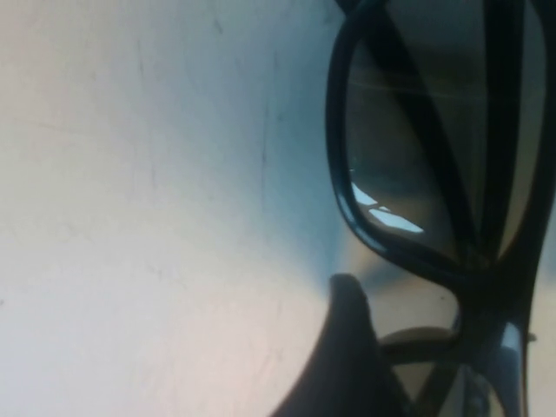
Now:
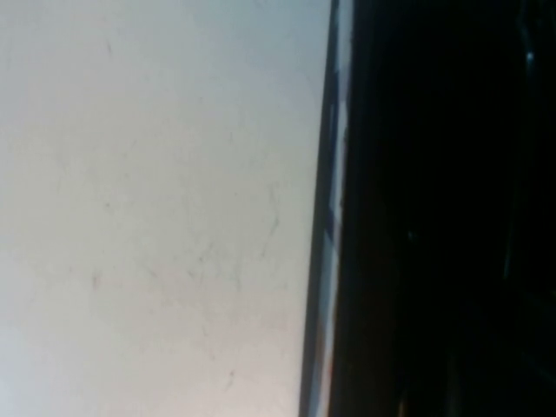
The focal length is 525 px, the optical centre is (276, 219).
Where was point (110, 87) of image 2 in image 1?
out of view
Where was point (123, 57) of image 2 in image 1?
out of view
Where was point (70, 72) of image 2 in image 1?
out of view
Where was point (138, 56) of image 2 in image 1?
out of view
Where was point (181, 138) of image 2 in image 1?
out of view
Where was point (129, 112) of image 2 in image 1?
out of view
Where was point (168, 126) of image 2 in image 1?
out of view
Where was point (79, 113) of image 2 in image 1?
out of view
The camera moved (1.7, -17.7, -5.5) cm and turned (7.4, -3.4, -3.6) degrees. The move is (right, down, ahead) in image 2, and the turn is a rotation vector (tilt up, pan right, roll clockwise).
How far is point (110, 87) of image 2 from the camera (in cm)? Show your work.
Same point in image 1: out of view, so can't triangulate
Depth ≈ 15.4 cm
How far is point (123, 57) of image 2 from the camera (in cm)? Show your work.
Same point in image 1: out of view, so can't triangulate
Depth ≈ 15.2 cm
